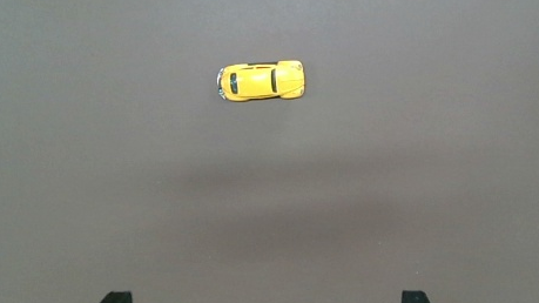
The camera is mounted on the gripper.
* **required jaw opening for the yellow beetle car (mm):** 46
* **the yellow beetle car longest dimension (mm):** 110
